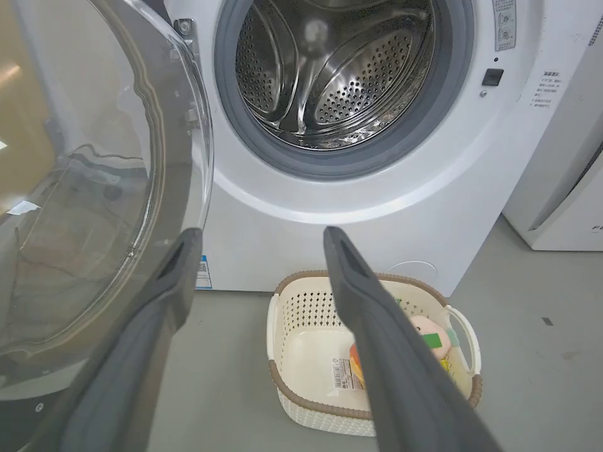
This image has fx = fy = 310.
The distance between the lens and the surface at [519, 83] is 42.5 centimetres.
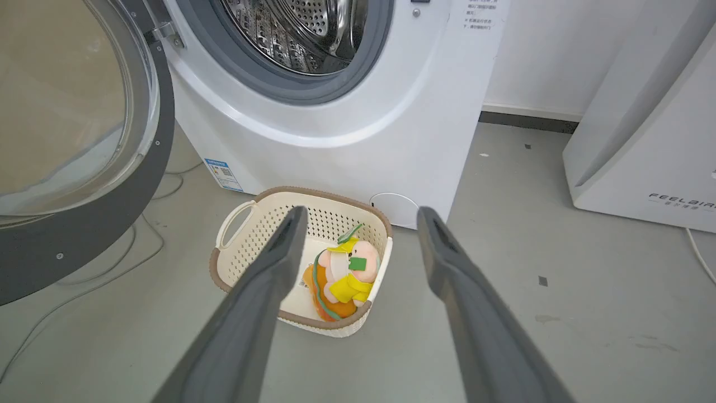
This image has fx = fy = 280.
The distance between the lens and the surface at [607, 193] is 58.7 centimetres.
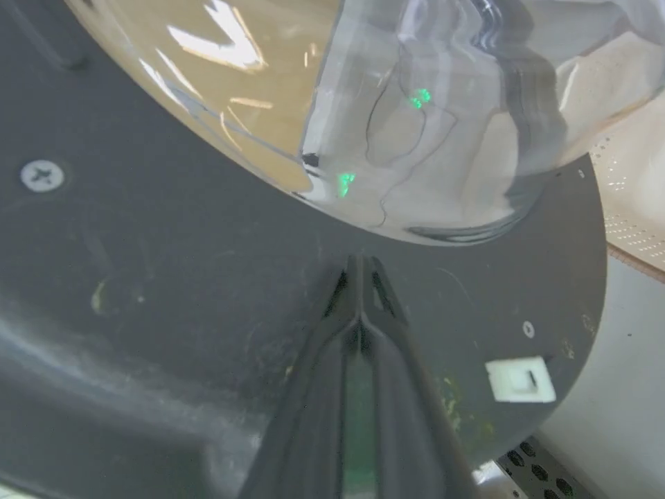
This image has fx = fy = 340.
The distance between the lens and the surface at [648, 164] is 41.6 centimetres.
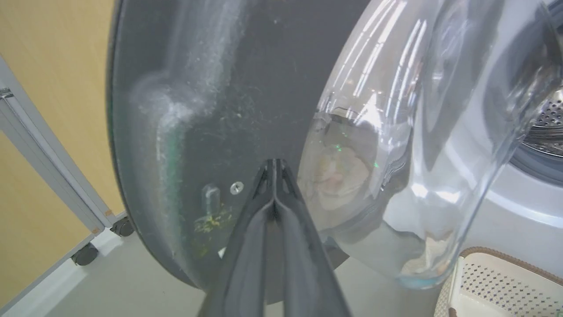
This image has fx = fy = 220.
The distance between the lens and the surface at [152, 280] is 59.4 centimetres.
